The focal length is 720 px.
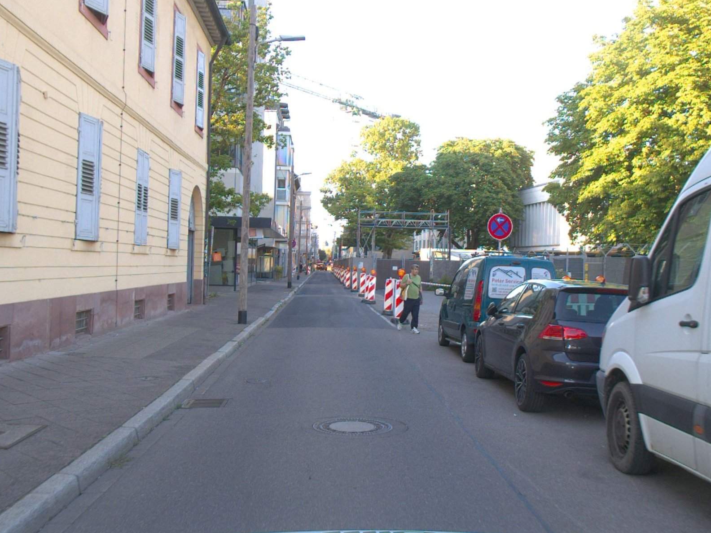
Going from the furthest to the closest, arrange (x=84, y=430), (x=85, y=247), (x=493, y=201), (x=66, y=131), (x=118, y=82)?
(x=493, y=201)
(x=118, y=82)
(x=85, y=247)
(x=66, y=131)
(x=84, y=430)

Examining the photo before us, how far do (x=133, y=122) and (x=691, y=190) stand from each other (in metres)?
12.7

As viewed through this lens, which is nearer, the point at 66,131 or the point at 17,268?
the point at 17,268

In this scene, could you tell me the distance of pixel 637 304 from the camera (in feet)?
19.2

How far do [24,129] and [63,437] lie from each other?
5.48 meters

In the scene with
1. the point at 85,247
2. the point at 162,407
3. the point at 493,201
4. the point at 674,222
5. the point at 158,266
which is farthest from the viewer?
the point at 493,201

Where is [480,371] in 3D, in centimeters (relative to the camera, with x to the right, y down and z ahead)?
(194, 156, 1135)

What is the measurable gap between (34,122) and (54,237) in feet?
5.66

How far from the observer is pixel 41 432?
19.8ft

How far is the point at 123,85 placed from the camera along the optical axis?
14465 millimetres

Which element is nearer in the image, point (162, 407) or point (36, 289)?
point (162, 407)

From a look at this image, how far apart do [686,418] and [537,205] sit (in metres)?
68.5

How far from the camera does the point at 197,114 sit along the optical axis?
22759 mm

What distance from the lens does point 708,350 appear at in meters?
4.58

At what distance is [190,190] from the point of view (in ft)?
72.8

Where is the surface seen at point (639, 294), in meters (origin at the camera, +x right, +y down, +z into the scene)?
(2.13, 0.20, 5.47)

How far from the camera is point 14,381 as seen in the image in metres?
8.18

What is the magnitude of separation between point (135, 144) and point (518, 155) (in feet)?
204

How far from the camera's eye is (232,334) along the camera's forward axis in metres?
15.3

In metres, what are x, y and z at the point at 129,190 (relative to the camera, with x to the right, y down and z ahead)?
(-4.75, -1.52, 15.14)

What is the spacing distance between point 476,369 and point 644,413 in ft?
19.9

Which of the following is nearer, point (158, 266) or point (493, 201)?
point (158, 266)

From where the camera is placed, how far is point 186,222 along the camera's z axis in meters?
21.5
